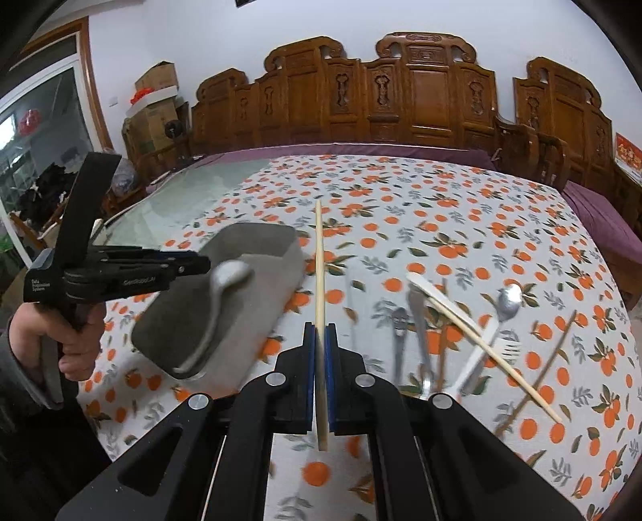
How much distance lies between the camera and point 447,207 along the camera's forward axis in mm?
375

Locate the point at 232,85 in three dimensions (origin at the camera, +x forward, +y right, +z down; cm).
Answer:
(128.7, -60.2, -129.0)

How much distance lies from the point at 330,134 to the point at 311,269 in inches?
46.36

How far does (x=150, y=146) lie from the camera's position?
1.427 meters

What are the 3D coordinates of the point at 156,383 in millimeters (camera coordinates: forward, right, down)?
(207, -178, 124)

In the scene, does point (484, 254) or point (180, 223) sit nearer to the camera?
point (484, 254)

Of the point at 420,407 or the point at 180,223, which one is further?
the point at 180,223

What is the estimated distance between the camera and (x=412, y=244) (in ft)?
1.038

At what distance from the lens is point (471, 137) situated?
898 mm

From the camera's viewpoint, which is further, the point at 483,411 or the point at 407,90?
the point at 407,90

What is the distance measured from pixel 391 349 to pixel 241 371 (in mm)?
137

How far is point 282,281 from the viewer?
0.252 m

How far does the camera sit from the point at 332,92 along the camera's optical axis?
1095 millimetres

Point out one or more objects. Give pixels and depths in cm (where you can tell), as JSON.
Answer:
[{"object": "pale chopstick", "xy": [319, 257]}, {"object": "white plastic fork", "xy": [501, 348], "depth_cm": 18.2}, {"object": "metal spoon", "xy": [509, 298], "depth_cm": 20.3}, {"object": "tablecloth", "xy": [441, 200], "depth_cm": 39.6}, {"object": "dark chopstick", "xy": [551, 359]}]

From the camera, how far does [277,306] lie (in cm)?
25.0

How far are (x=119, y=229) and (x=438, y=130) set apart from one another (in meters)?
1.390

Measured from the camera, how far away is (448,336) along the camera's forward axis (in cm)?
20.8

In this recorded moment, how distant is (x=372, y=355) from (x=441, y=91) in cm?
127.0
